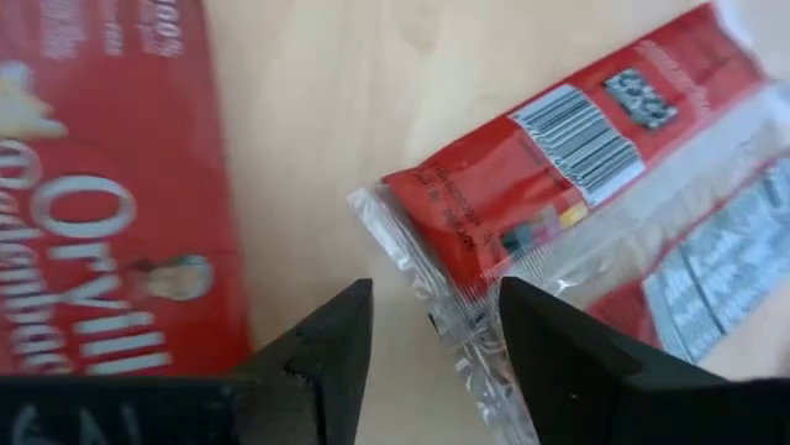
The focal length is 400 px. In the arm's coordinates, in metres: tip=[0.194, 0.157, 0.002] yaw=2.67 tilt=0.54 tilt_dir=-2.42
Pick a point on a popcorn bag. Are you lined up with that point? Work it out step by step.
Popcorn bag: at (108, 328)
Spot straight below the gripper: (428, 291)
Error right in the image ≈ -0.075 m
Error up in the image ≈ -0.008 m
Image right, in the arm's axes = (cos(yaw), sin(yaw)) = (cos(2.67), sin(2.67)) = (-0.891, 0.454)
Image up, in the arm's axes = (-sin(yaw), cos(yaw)) = (-0.454, -0.891)
Move = error right · image right + error up · image up = -0.075 · (-0.891, 0.454) + (-0.008) · (-0.454, -0.891) = (0.070, -0.027) m
New position = tip + move = (0.194, 0.157) + (0.070, -0.027) = (0.264, 0.130) m
Length of the move = √(0.070² + (-0.027)²) = 0.075 m
Lined up (within 0.02 m)? 0.075 ≥ 0.02, so no
